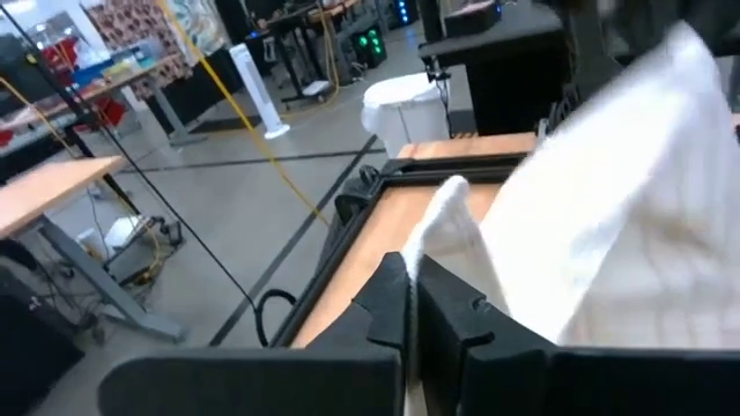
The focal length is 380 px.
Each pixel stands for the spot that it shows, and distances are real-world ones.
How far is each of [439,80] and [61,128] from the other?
2590 millimetres

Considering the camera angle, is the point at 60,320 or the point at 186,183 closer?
the point at 60,320

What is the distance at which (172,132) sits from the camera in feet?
15.300

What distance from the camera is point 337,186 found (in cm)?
259.7

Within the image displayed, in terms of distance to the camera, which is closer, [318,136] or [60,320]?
[60,320]

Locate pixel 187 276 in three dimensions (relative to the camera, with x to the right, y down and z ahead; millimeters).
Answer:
(-1118, 389, 2251)

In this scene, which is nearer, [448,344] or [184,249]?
[448,344]

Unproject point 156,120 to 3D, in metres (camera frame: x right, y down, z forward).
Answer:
(-2.581, -1.094, 4.436)

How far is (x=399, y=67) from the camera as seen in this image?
4251 millimetres

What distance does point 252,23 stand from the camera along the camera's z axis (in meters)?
3.923

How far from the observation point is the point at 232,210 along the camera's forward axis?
9.102 feet

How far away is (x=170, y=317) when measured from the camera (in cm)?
199.3

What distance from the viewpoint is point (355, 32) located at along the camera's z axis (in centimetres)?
452.8

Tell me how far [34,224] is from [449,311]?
2029mm

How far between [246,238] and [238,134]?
7.141 feet

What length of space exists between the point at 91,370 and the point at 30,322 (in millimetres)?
358

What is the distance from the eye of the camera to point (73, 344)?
75.47 inches
